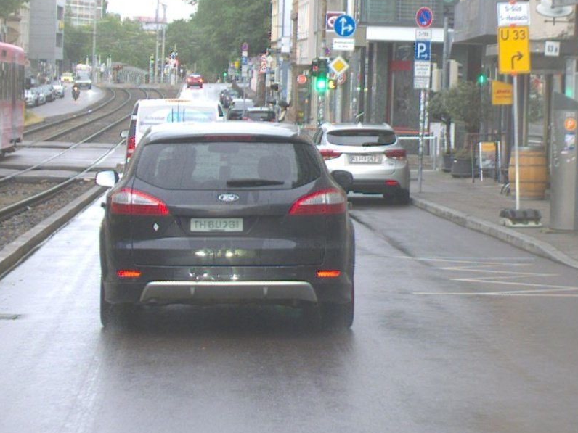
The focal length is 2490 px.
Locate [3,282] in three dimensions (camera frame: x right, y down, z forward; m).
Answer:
(-2.48, 0.57, 21.60)

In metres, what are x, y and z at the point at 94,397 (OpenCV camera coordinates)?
(-1.07, 0.99, 13.70)

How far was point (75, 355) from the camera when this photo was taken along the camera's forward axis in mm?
16079

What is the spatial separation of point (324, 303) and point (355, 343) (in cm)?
47

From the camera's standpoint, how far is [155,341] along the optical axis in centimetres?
1694

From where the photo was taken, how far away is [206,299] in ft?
53.9

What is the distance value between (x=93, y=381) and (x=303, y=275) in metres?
2.20

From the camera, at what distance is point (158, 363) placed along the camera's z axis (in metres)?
15.7

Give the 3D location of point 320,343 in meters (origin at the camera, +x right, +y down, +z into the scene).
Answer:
(0.21, 0.83, 16.50)

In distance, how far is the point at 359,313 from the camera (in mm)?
16619

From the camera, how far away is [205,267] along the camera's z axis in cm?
1638

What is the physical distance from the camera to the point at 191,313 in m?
16.9

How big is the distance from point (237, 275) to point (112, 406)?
316 cm

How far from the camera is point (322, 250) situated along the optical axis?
16596mm

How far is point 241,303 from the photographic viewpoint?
1650 cm
